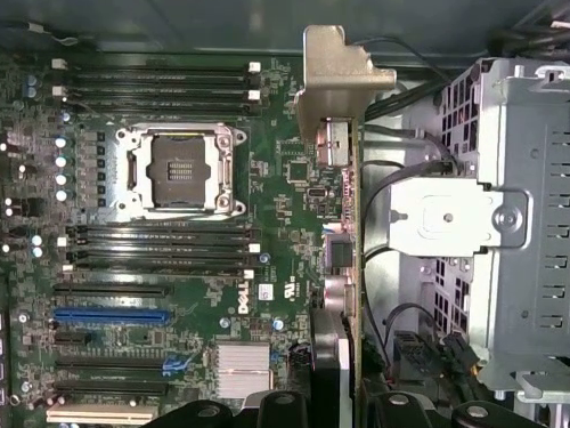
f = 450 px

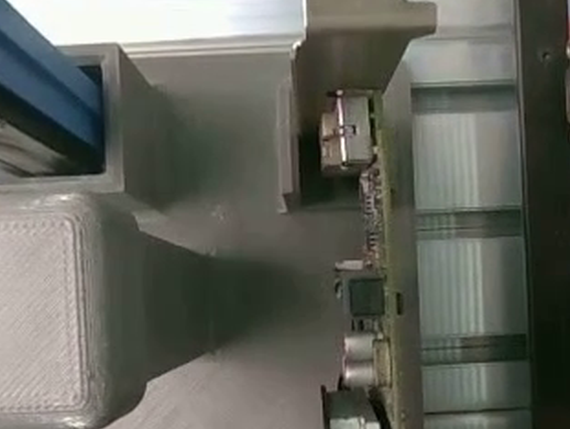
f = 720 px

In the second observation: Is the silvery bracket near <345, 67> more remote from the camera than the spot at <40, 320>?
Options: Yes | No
Yes

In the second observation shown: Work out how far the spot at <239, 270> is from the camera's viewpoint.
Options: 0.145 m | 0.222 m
0.222 m

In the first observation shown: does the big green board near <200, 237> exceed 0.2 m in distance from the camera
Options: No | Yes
Yes

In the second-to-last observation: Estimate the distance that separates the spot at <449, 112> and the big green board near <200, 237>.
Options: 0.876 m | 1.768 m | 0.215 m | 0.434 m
0.215 m

